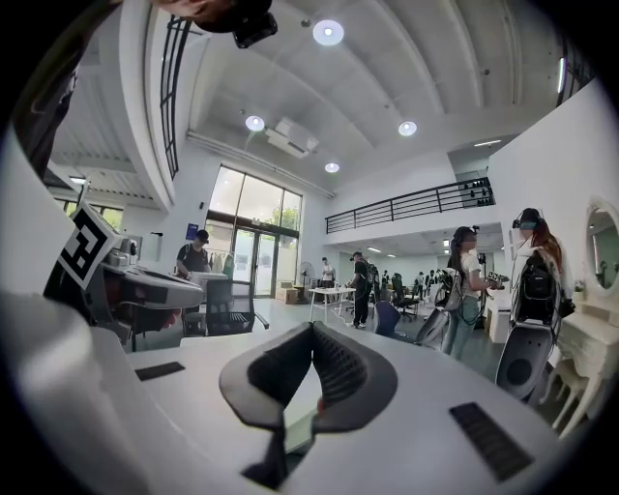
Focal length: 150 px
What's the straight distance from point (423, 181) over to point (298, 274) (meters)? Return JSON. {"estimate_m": 6.17}
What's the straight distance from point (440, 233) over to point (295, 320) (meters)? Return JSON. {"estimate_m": 5.35}
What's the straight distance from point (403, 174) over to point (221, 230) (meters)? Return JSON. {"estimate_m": 7.01}
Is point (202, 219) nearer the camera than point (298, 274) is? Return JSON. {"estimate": true}
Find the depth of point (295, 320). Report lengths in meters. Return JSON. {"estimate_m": 3.57}
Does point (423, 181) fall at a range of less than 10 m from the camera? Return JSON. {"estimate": true}
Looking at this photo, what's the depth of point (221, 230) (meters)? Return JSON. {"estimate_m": 4.61}
